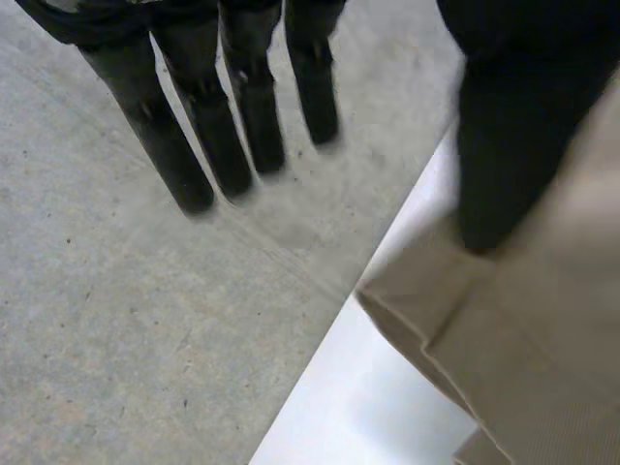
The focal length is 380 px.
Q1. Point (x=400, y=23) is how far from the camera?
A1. about 652 millimeters

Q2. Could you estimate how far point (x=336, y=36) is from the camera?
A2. about 606 millimeters

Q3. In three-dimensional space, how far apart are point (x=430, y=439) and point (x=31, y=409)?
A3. about 394 millimeters

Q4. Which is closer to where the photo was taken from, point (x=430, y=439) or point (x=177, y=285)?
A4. point (x=430, y=439)

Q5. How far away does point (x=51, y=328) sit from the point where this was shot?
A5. about 408 millimeters

